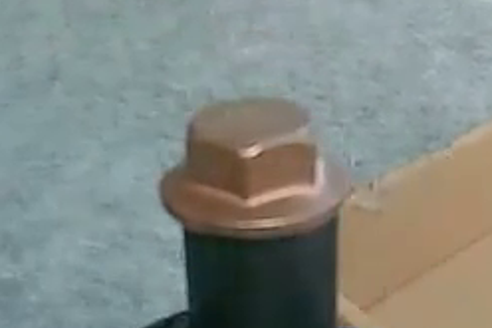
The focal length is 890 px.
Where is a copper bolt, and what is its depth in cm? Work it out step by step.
Position in the image: (252, 177)
Endpoints: (175, 168), (340, 168)
Apparent span = 340 - 175 = 165 px
True span ≈ 1.8 cm
Distance = focal length · true span / apparent span = 890 · 1.8 / 165 = 9.7 cm
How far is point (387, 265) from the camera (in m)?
0.283
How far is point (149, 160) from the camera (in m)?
0.348
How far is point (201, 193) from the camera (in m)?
0.092
